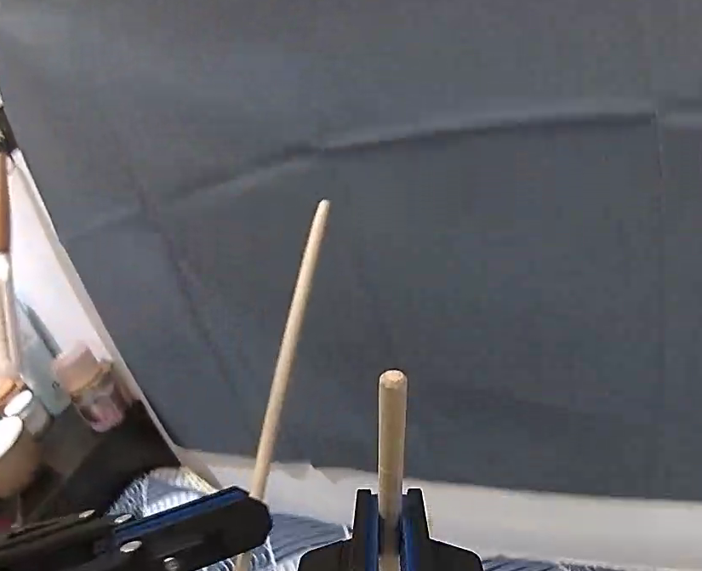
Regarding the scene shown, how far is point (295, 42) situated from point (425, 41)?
0.084 m

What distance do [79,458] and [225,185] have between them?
0.406 m

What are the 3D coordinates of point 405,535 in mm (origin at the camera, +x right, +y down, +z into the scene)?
(11, 51, 98)

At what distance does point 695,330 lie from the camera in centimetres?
27.4

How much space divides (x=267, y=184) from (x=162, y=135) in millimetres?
106

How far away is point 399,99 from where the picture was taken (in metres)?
0.298

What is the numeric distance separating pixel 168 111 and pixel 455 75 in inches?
8.80

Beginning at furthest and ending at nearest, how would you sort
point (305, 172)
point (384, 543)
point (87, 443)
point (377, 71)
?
point (87, 443), point (305, 172), point (377, 71), point (384, 543)

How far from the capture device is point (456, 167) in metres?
0.303

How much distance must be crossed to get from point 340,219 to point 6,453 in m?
0.488

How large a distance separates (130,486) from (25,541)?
48.8cm

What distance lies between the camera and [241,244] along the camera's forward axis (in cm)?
41.1

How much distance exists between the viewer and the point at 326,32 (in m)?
0.297

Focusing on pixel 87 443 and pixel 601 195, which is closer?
pixel 601 195

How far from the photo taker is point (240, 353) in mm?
481

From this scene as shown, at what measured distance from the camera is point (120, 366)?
0.614 m

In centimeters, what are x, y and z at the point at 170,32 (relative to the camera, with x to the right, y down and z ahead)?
(-13.3, -19.2, 34.2)

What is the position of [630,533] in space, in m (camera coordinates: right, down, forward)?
(0.224, 0.190, 0.339)

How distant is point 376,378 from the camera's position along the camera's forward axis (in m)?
0.418

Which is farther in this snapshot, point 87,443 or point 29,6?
point 87,443

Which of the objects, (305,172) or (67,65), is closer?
(305,172)

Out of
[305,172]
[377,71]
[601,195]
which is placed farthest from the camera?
[305,172]

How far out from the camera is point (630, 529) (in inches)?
13.53
